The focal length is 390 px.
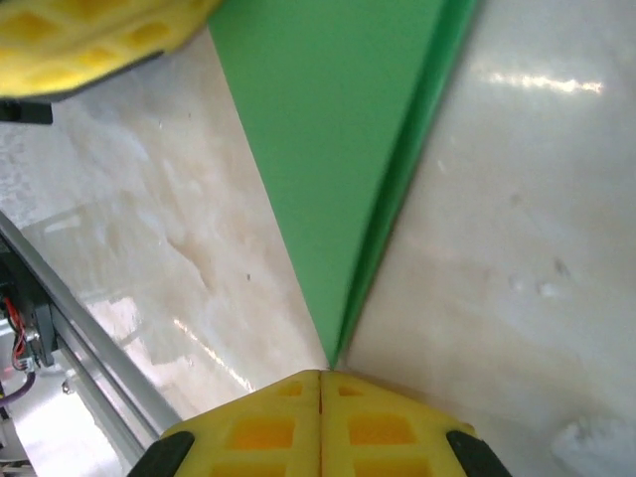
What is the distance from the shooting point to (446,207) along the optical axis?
0.06 metres

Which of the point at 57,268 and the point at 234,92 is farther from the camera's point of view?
the point at 57,268

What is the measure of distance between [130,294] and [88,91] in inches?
3.25

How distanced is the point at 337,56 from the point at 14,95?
7.0cm

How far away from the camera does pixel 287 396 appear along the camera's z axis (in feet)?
0.26

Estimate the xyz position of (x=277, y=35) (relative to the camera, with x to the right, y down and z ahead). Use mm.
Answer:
(-8, -41, 77)

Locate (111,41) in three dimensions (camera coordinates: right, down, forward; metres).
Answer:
(-0.040, -0.039, 0.075)

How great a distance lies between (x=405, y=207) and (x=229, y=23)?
0.06 meters

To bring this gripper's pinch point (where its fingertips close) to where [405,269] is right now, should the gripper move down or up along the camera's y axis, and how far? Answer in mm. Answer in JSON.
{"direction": "up", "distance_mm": 30}

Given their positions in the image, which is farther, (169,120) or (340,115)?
(169,120)

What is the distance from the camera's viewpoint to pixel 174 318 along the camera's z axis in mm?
145

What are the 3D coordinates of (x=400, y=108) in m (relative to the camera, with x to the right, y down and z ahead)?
(0.014, -0.022, 0.064)

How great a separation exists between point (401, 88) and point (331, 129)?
1.7 cm

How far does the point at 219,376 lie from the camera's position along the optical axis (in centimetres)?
13.3

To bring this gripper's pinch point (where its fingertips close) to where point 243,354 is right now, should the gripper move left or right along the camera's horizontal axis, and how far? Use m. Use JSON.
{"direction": "left", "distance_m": 0.023}

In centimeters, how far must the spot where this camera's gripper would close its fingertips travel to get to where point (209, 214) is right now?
5.7

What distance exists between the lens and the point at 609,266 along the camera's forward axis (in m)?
0.05

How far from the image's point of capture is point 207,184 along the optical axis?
10.8cm

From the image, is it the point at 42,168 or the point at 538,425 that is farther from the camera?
the point at 42,168

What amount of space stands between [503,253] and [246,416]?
0.05 meters

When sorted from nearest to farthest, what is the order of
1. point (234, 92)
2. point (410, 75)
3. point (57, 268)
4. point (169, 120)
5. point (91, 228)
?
1. point (410, 75)
2. point (234, 92)
3. point (169, 120)
4. point (91, 228)
5. point (57, 268)

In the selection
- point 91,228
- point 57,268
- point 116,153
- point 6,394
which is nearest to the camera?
point 116,153

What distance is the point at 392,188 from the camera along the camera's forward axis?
70 mm

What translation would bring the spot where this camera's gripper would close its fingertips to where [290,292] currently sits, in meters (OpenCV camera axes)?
(-0.007, -0.023, 0.003)

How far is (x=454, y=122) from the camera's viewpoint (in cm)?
6.0

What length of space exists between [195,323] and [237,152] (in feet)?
0.22

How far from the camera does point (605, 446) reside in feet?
0.19
